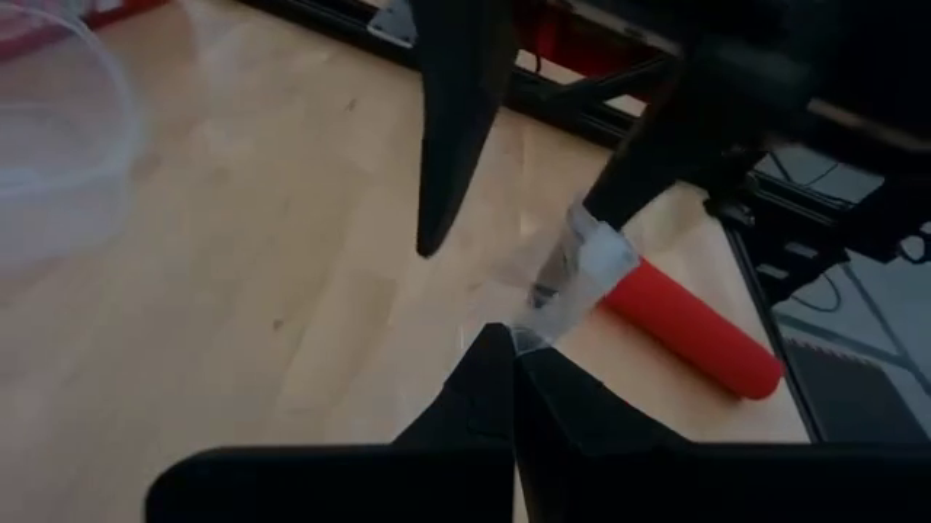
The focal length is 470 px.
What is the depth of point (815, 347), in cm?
175.8
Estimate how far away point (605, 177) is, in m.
0.121
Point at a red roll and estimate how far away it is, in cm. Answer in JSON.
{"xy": [648, 298], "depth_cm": 34.6}
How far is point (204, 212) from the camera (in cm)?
29.4
